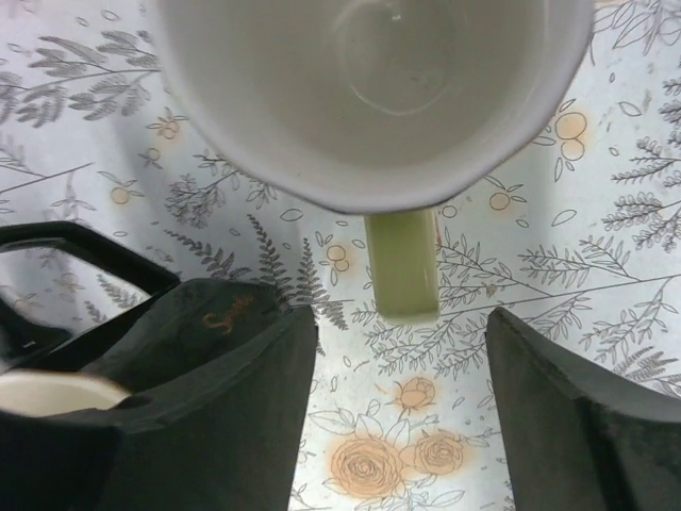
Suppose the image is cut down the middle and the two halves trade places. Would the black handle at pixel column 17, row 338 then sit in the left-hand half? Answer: No
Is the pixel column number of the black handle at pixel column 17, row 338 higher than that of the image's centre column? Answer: No
